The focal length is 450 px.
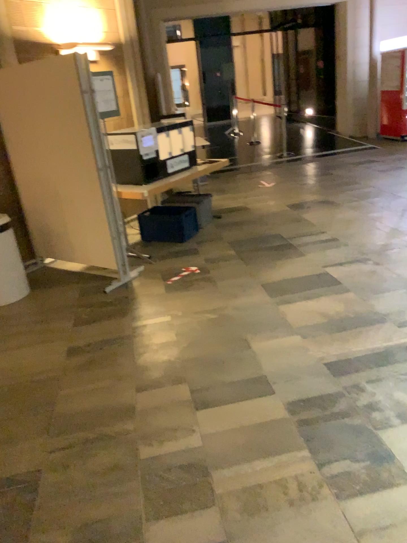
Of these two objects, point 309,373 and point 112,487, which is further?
point 309,373

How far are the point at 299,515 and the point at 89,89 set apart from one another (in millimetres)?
3306

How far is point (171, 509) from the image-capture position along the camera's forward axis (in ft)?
6.01

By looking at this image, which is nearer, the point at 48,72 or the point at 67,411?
the point at 67,411

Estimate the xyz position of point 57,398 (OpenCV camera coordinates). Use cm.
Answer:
(-84, 77, 261)

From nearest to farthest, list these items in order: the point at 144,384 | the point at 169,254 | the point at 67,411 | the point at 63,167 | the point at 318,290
1. the point at 67,411
2. the point at 144,384
3. the point at 318,290
4. the point at 63,167
5. the point at 169,254

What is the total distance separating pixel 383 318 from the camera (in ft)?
9.94

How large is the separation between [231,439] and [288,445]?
10.7 inches

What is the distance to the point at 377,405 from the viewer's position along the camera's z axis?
2.26 meters

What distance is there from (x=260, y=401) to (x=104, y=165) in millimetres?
2434

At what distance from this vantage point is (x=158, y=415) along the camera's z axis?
237 centimetres

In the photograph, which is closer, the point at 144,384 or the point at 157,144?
the point at 144,384

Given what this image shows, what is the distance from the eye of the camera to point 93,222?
161 inches

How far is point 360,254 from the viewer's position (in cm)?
408

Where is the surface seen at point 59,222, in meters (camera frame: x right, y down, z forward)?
(-1.39, -0.42, 4.38)

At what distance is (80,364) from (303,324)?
1500mm

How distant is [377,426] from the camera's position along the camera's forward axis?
2123 mm

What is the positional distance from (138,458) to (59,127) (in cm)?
288

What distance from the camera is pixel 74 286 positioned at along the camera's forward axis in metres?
4.18

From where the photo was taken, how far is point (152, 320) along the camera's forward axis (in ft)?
11.1

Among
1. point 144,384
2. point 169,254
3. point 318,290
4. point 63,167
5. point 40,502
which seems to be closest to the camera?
point 40,502

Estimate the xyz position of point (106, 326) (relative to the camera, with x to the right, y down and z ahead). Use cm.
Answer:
(-72, 46, 338)

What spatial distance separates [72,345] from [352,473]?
203 cm
